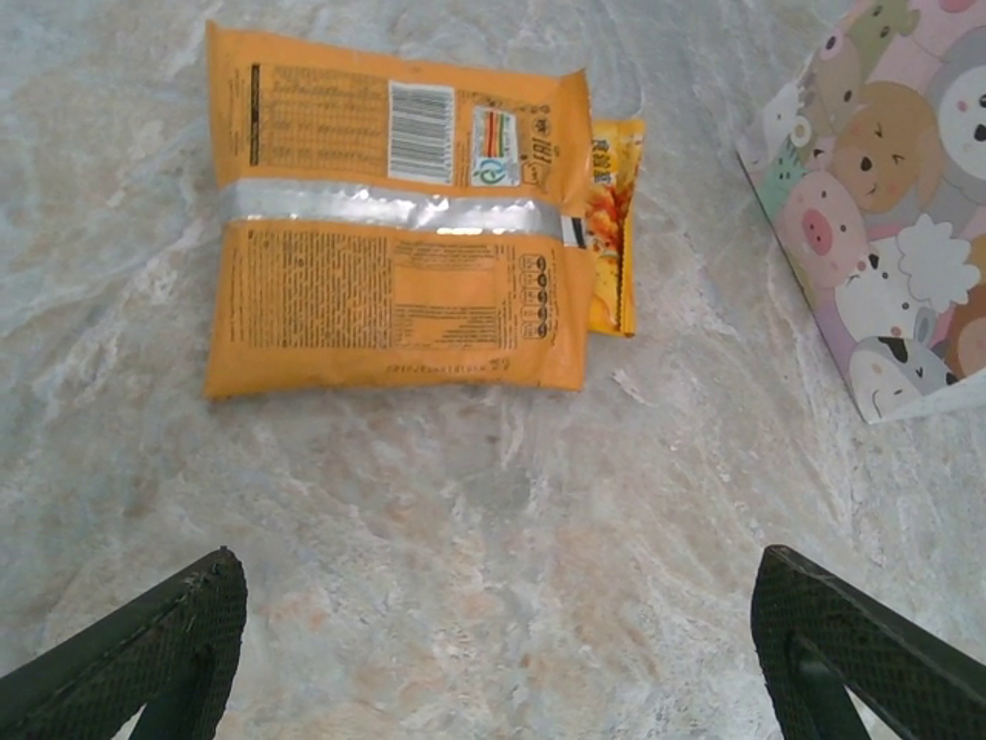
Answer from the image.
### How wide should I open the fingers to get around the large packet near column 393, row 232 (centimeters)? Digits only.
15.6

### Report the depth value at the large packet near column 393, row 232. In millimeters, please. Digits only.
258

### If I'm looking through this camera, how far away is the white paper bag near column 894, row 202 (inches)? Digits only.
11.7

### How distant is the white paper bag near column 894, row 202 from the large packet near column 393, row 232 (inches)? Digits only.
9.7

